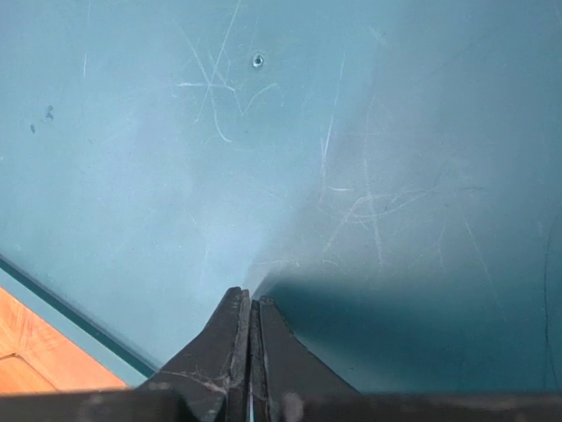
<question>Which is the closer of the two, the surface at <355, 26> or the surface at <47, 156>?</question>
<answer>the surface at <355, 26></answer>
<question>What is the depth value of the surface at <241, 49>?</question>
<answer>15.2cm</answer>
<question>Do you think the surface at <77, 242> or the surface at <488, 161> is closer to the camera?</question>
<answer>the surface at <488, 161></answer>
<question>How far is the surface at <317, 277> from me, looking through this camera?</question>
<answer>14.6cm</answer>
